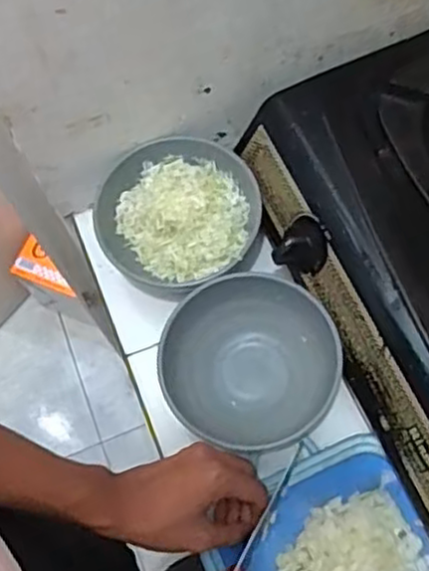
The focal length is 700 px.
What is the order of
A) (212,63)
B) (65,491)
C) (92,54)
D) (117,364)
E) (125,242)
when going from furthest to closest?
(117,364), (125,242), (212,63), (92,54), (65,491)

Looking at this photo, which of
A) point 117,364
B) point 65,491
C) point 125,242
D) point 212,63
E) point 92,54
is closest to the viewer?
point 65,491

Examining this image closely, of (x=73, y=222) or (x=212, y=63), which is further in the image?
(x=73, y=222)

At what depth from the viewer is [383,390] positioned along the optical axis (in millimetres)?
603

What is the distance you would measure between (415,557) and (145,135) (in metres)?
0.46

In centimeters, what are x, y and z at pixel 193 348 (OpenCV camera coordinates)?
(-1.9, 6.0, 66.5)

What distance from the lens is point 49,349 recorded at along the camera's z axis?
1.57 metres

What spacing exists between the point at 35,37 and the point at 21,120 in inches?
3.84

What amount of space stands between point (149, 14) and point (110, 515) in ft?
1.27

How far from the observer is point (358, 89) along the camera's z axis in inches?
25.79

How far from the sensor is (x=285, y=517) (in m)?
0.62

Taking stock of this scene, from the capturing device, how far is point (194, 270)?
0.70 metres

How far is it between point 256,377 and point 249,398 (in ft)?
0.07

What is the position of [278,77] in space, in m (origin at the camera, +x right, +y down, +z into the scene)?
(0.063, -0.207, 0.696)

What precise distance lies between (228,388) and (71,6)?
0.36 meters

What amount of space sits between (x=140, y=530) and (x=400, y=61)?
47.8cm

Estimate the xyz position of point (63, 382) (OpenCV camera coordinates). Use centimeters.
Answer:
(-33.0, 21.2, 155.7)

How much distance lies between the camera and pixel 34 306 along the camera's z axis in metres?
1.57

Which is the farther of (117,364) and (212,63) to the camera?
(117,364)

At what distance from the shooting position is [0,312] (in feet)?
5.09

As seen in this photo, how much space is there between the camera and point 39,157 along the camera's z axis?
67.1 cm

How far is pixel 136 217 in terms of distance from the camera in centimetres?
71.3

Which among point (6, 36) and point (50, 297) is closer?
point (6, 36)
